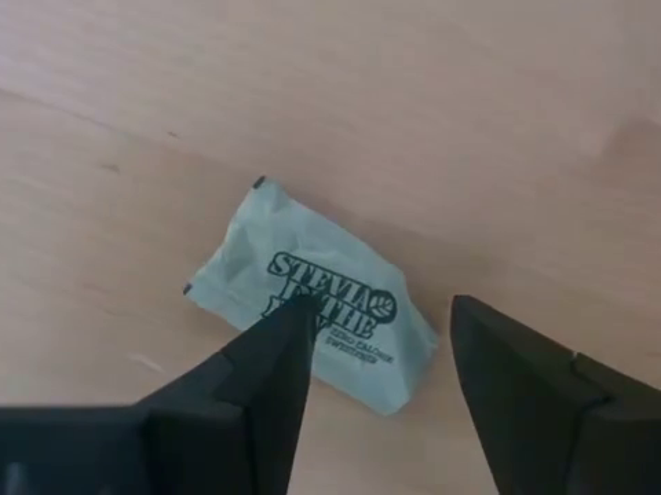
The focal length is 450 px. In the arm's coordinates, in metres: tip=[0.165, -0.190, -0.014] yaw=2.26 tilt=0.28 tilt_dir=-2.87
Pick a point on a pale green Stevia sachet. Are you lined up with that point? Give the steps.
Pale green Stevia sachet: pixel (333, 261)
Spot straight below the gripper: (380, 325)
Offset right in the picture ≈ -0.013 m
Offset up in the picture ≈ 0.017 m
Picture right, in the arm's axes = (cos(yaw), sin(yaw)) = (cos(2.26), sin(2.26)) = (-0.636, 0.772)
Picture up, in the arm's axes = (-sin(yaw), cos(yaw)) = (-0.772, -0.636)
Move = offset right × picture right + offset up × picture up = -0.013 × (-0.636, 0.772) + 0.017 × (-0.772, -0.636) = (-0.005, -0.021) m
Goal = tip + move = (0.165, -0.190) + (-0.005, -0.021) = (0.160, -0.211) m
Length of the move = √((-0.005)² + (-0.021)²) = 0.022 m
Lined up (within 0.02 m)? 0.022 ≥ 0.02, so no
